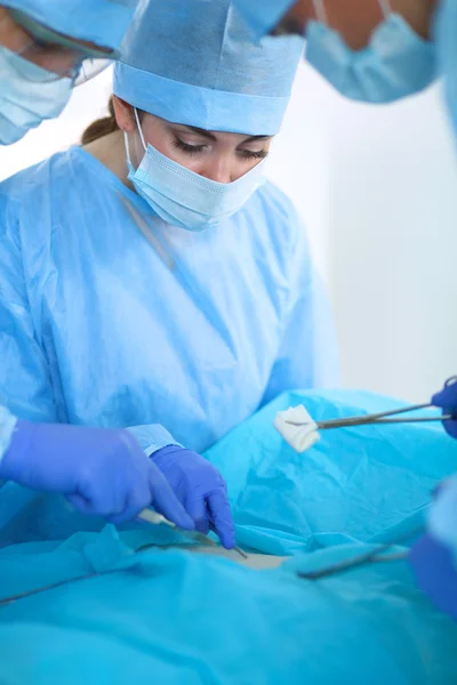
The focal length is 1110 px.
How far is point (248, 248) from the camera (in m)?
1.531
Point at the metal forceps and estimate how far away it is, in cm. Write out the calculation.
Position in the image: (362, 558)
Edge pixels: (298, 577), (423, 532)
Apparent size = √((423 - 298)² + (577 - 532)²) = 133 px
Real size ≈ 12.8 cm
Distance from the camera = focal length · real size / apparent size = 1110 · 12.8 / 133 = 106.8 cm
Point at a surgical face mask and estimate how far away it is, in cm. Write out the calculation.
Position in the image: (189, 190)
Edge pixels: (129, 174), (242, 204)
Apparent size = √((242 - 129)² + (204 - 174)²) = 117 px
Real size ≈ 14.2 cm
Distance from the camera = focal length · real size / apparent size = 1110 · 14.2 / 117 = 134.7 cm
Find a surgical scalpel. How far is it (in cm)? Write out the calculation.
Position in the image: (182, 531)
Edge pixels: (141, 513), (247, 557)
Apparent size = √((247 - 141)² + (557 - 513)²) = 115 px
Real size ≈ 12.1 cm
Distance from the camera = focal length · real size / apparent size = 1110 · 12.1 / 115 = 116.8 cm
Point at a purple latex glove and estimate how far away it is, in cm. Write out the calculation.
Position in the image: (198, 491)
Edge pixels: (168, 446), (234, 544)
Apparent size = √((234 - 168)² + (544 - 446)²) = 118 px
Real size ≈ 13.1 cm
Distance from the camera = focal length · real size / apparent size = 1110 · 13.1 / 118 = 123.2 cm
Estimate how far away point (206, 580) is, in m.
1.044
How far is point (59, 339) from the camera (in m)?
1.317
